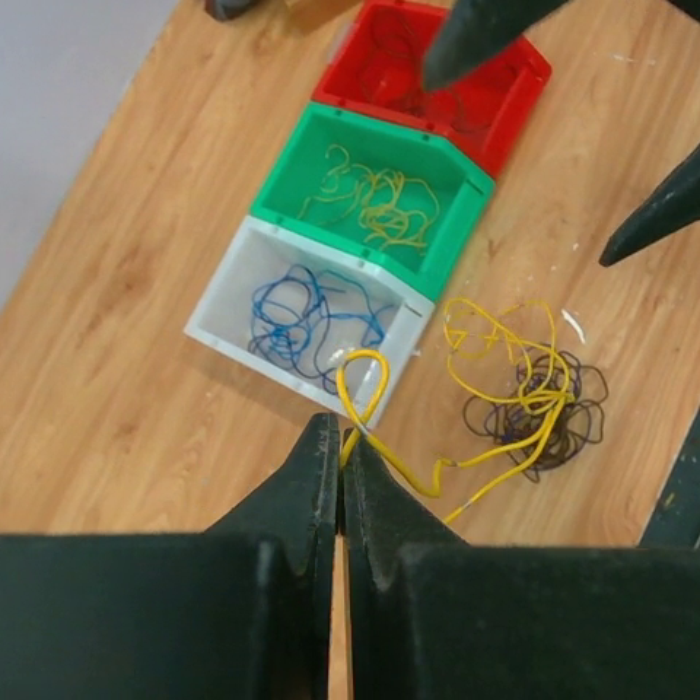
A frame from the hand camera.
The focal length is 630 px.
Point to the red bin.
(x=341, y=59)
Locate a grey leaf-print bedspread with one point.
grey leaf-print bedspread not visible
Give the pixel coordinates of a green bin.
(x=283, y=161)
